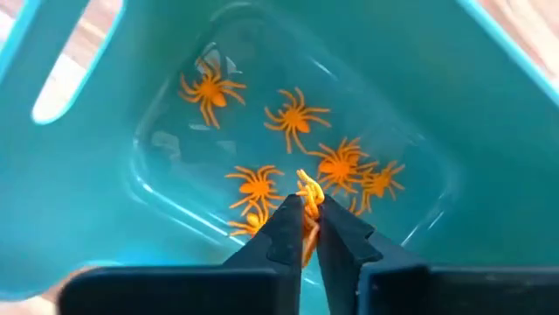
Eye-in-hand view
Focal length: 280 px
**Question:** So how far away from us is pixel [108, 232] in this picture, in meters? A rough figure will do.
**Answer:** 0.12

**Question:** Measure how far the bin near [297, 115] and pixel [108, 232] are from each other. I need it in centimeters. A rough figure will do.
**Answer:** 10

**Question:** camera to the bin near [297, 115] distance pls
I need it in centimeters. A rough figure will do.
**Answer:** 15

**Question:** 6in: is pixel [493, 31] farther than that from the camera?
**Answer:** No

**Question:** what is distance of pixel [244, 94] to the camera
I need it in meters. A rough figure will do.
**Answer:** 0.15

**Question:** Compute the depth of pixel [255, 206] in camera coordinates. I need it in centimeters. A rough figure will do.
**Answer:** 16

